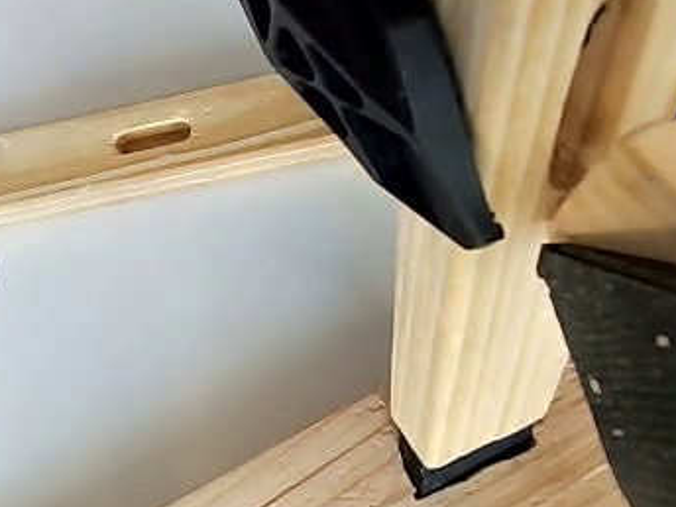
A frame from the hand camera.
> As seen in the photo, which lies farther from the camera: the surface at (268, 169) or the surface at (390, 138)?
The surface at (268, 169).
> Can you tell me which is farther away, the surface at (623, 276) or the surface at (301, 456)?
The surface at (301, 456).
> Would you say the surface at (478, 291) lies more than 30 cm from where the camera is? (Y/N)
N.
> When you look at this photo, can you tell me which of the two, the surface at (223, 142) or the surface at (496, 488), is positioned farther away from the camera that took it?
The surface at (223, 142).
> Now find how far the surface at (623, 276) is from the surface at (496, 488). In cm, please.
Approximately 12.3 cm.
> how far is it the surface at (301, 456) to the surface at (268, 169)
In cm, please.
Approximately 11.2 cm.
